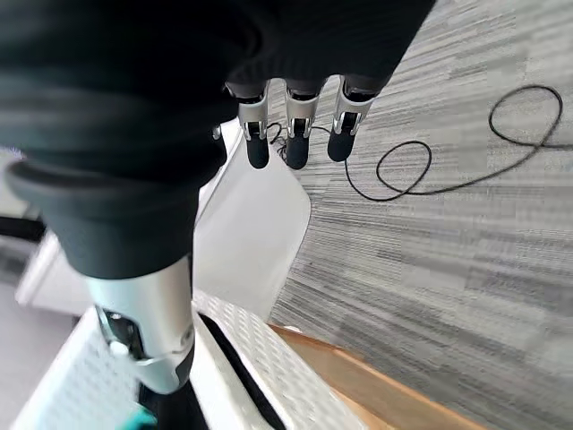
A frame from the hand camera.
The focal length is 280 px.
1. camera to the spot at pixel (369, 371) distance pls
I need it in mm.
543mm
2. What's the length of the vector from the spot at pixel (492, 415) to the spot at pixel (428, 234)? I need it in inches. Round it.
13in
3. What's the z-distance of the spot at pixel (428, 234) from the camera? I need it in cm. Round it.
63cm
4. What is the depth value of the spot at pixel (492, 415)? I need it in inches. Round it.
17in
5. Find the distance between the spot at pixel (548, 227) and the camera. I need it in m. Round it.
0.50m
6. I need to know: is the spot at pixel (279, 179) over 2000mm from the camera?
no
